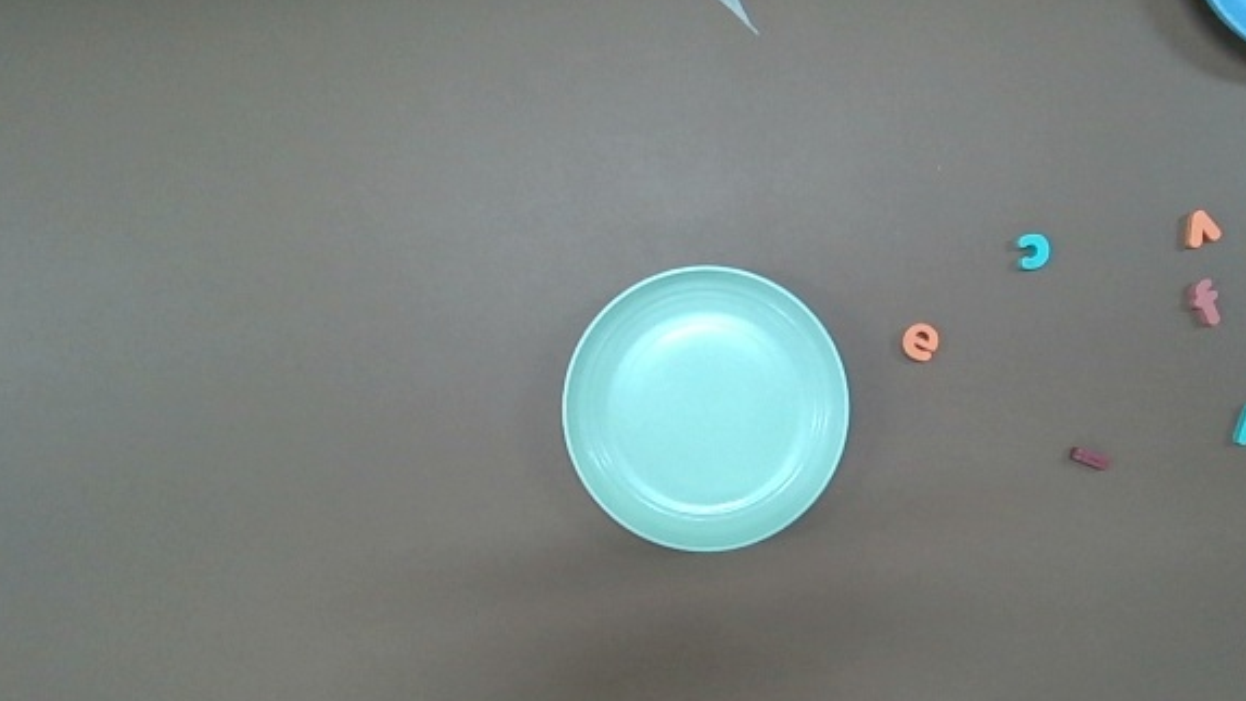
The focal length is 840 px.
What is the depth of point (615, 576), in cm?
62.1
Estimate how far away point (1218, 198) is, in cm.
59.3
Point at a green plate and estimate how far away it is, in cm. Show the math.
Pixel: (704, 389)
Edges: (563, 409), (847, 409)
Size in pixels = 847 − 563 = 284 px
True size ≈ 19.7 cm
Distance from the camera = focal length × true size / size in pixels = 840 × 19.7 / 284 = 58.3 cm
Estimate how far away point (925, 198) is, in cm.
58.9
